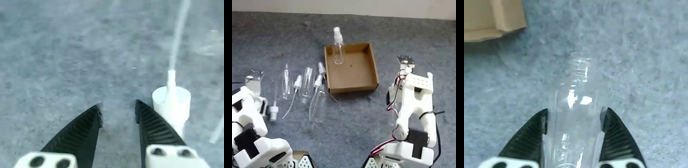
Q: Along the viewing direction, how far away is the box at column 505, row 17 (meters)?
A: 0.094 m.
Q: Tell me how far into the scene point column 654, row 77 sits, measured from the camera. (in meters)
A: 0.148 m.
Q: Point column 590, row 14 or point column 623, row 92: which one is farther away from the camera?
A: Point column 623, row 92.
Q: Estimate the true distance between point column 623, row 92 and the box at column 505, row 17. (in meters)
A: 0.116 m.
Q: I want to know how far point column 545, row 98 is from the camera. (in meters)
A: 0.161 m.
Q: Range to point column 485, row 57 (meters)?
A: 0.146 m.
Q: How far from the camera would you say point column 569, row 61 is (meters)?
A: 0.143 m.
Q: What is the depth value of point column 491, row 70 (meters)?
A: 0.151 m.
